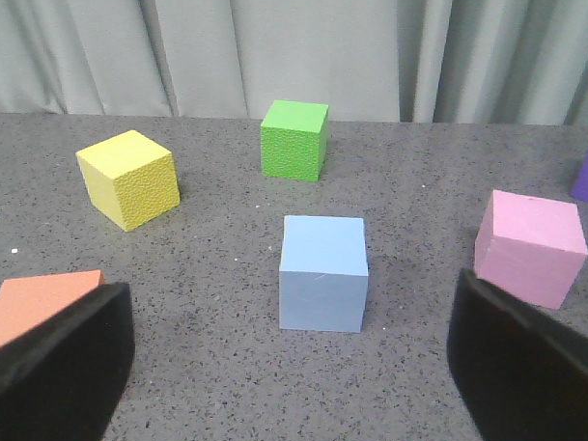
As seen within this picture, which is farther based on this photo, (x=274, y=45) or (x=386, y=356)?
(x=274, y=45)

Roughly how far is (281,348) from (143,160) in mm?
205

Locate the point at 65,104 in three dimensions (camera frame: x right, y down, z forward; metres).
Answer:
(-0.297, -0.150, 0.611)

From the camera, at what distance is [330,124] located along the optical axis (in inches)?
23.35

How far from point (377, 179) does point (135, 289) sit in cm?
26.5

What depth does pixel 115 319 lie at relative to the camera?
92 mm

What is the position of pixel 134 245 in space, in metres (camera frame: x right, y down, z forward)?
(-0.141, 0.022, 0.420)

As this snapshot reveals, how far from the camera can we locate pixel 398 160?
0.532 m

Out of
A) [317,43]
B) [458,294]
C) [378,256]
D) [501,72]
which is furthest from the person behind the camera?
[501,72]

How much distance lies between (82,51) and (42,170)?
0.161 meters

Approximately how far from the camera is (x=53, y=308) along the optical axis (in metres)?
0.287

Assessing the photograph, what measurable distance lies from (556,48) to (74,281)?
56.2 centimetres

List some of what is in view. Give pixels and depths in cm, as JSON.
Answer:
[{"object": "green cube", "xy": [294, 138], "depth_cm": 46.8}, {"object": "pink cube", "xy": [531, 247], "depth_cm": 34.1}, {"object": "deeper blue block", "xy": [323, 273], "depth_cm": 31.4}]

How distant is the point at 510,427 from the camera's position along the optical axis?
83 millimetres

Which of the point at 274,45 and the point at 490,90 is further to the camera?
the point at 490,90

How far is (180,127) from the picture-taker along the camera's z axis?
585 mm

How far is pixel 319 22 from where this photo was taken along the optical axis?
1.752ft

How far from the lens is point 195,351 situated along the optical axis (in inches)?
13.29
